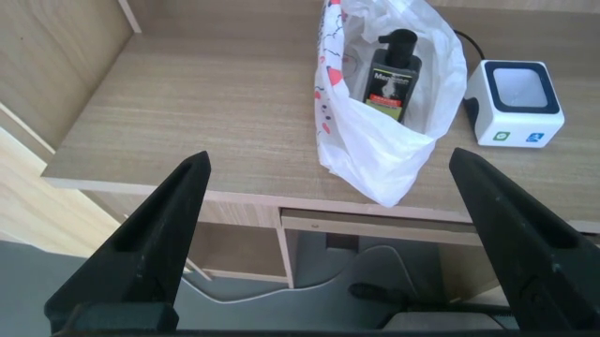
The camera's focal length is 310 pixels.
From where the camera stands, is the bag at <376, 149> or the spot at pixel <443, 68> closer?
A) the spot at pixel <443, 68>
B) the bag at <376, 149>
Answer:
B
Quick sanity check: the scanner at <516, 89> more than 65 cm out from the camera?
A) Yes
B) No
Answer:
B
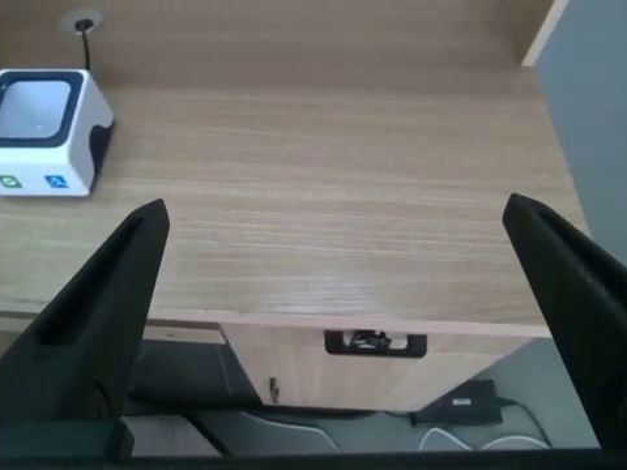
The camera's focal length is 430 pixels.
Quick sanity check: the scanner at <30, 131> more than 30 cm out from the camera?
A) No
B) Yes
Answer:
B
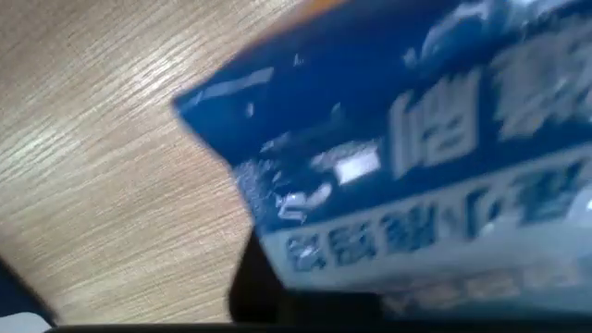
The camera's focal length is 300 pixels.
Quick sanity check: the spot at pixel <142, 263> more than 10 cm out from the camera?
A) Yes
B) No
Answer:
A
